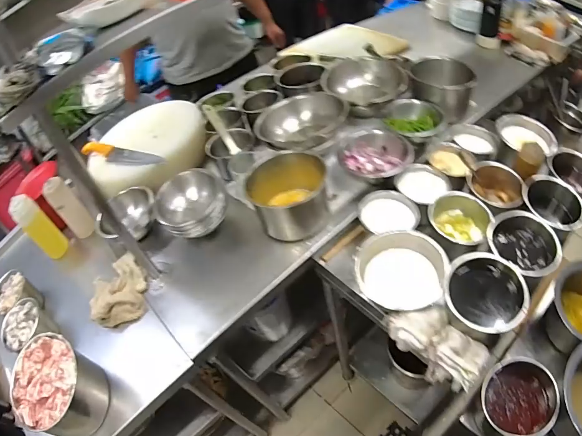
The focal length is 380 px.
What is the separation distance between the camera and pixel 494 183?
827 millimetres

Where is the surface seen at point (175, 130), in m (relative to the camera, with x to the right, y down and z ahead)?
(-0.327, -0.256, 1.039)

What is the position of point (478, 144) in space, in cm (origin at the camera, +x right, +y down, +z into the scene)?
(47.7, -21.0, 90.1)

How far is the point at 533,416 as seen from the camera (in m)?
0.68

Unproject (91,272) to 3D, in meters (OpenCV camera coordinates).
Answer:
(-0.508, 0.115, 0.868)

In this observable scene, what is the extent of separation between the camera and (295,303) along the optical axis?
3.411 feet

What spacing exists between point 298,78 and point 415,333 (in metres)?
0.80

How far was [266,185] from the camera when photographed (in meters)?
0.84

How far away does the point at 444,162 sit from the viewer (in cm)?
88.4

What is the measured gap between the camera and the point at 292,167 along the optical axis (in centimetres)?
79.9

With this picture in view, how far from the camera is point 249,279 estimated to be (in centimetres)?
79.7

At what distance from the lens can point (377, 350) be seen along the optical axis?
1.18 meters

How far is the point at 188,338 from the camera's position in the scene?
707mm
